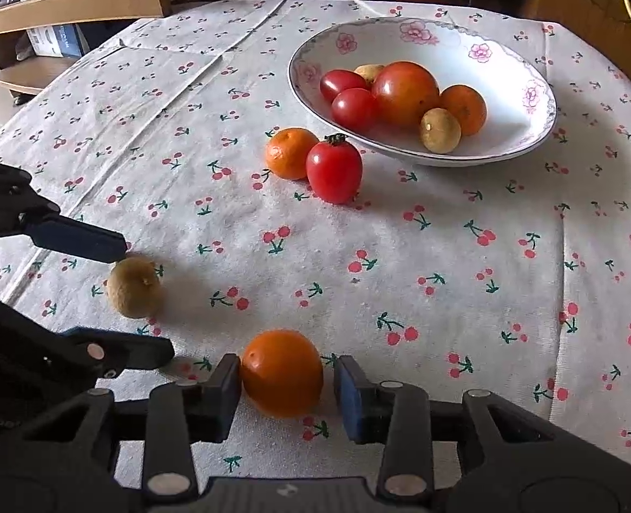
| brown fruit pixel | column 135, row 294 |
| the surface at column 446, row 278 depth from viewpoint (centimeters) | 19.0 |
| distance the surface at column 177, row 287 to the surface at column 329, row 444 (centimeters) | 10.7 |
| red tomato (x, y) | column 334, row 169 |
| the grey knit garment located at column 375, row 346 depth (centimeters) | no grey knit garment in this image |
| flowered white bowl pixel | column 537, row 82 |
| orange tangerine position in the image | column 282, row 372 |
